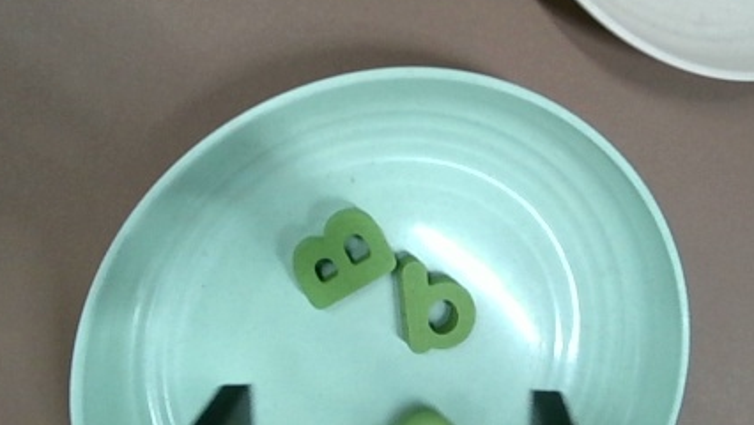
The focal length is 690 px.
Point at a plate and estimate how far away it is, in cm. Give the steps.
Location: (485, 181)
Opposite edges: (78, 332), (687, 332)
Apparent span = 687 - 78 = 609 px
Physical span: about 19.2 cm
Distance from the camera = focal length * physical span / apparent span = 690 * 19.2 / 609 = 21.8 cm
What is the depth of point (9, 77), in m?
0.20
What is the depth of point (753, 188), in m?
0.27
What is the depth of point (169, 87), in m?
0.21
